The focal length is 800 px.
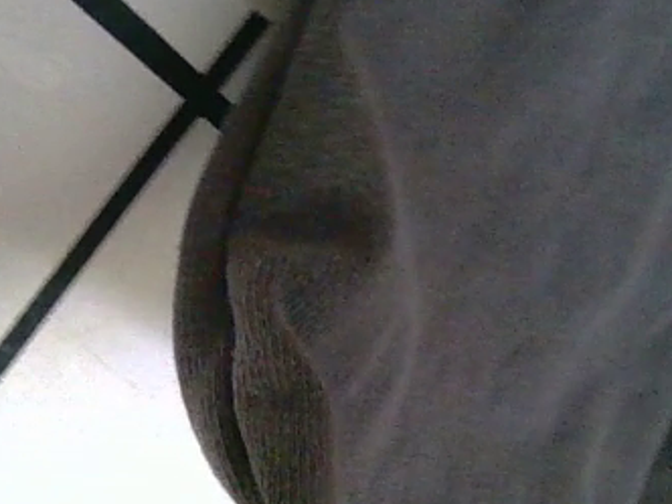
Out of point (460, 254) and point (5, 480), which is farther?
point (460, 254)

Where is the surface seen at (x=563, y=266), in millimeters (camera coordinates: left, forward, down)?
(-48, 173, 3)

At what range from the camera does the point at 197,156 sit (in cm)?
11.0

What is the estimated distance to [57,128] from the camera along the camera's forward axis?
93 mm

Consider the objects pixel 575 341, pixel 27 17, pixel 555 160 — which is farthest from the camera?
pixel 575 341

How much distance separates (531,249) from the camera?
163mm

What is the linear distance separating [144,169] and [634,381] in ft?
0.55

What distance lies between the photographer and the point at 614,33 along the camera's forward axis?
149 millimetres

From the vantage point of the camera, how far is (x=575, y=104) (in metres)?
0.15

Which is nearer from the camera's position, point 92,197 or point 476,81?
point 92,197

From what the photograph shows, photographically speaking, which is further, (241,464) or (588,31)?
(588,31)

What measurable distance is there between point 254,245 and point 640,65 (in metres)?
0.10

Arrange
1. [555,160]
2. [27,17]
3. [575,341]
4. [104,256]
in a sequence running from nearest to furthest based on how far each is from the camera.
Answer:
[27,17] → [104,256] → [555,160] → [575,341]

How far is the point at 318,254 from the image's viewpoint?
0.10 m

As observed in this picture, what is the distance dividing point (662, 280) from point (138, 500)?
140mm

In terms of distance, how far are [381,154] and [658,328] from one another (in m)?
0.14

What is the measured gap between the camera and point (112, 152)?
100mm

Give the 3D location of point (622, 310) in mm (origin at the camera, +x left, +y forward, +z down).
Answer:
(-69, 199, 14)

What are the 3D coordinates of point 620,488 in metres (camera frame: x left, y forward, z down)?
(-0.084, 0.241, 0.070)

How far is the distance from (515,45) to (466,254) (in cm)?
3.8

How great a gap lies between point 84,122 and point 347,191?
3.5cm

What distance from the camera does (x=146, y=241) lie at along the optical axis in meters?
0.11

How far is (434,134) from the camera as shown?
0.13 meters
